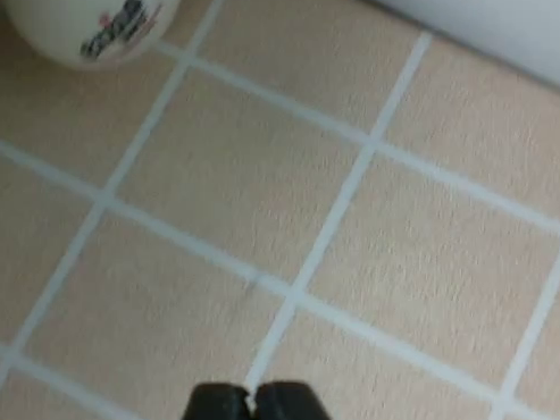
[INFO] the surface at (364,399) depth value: 211 millimetres
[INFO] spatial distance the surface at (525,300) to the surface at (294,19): 81 millimetres
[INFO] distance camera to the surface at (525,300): 219 millimetres
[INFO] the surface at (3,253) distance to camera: 217 millimetres
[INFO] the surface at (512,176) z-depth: 227 millimetres
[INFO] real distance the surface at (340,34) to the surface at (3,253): 90 millimetres
